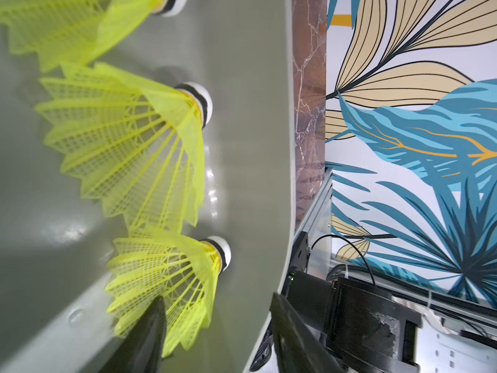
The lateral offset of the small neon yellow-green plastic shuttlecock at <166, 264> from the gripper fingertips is 0.03 meters to the left.
